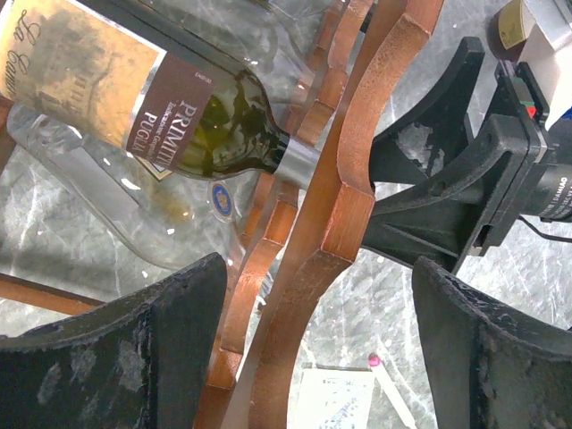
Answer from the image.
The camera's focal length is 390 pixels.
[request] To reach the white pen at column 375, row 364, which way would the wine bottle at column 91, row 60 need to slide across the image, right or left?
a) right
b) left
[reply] a) right
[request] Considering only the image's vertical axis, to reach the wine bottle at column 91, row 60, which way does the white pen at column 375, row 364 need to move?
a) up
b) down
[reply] a) up
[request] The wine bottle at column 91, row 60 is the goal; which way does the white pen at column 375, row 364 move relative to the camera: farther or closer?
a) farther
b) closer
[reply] b) closer
